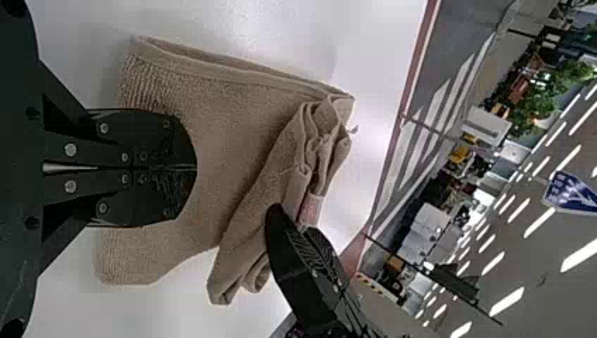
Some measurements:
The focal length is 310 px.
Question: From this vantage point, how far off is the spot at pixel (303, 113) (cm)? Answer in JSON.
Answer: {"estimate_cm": 24.2}

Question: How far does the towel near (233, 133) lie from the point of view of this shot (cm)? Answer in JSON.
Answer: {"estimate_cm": 23.2}

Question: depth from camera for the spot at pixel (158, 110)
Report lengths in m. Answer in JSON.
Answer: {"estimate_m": 0.182}

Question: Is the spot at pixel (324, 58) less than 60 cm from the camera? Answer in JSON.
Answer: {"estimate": true}

